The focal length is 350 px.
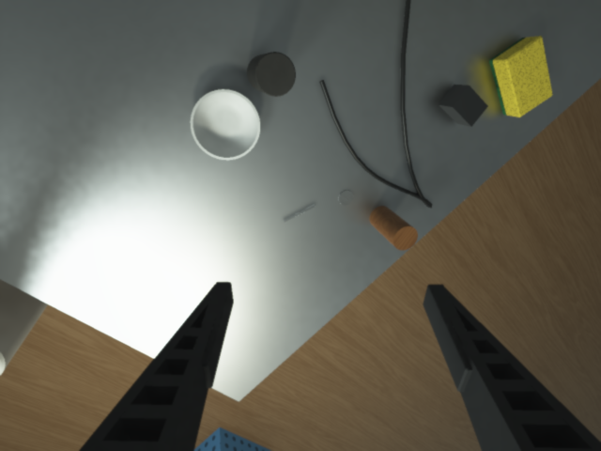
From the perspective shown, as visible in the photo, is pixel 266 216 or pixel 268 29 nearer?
pixel 268 29

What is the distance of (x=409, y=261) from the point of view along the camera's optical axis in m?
1.599

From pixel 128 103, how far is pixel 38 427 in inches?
67.85

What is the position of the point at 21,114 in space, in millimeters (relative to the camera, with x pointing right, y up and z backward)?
(-324, 129, -401)

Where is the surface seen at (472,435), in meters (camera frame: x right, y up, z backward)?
(1.175, -1.431, -2.358)

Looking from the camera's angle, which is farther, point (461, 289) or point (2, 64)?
point (461, 289)

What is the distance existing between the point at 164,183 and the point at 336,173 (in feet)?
0.810

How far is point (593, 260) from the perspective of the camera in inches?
75.26

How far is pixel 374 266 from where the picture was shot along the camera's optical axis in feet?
2.020

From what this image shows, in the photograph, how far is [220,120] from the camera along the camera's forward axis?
45.2 centimetres

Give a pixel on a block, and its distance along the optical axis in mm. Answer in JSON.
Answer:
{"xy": [463, 104], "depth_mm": 493}

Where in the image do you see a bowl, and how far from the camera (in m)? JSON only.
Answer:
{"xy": [224, 124], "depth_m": 0.455}

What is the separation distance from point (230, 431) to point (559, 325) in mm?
1994

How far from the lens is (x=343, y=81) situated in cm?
47.3

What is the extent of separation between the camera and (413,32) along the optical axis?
18.46 inches

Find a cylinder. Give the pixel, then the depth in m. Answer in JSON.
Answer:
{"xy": [271, 73], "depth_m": 0.365}

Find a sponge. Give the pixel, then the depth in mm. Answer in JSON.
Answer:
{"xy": [521, 76], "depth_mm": 497}

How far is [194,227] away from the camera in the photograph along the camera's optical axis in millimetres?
507

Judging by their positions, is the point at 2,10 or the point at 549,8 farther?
the point at 549,8

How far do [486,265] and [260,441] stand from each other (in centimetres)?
149.9

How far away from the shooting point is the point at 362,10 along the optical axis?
44.3 centimetres
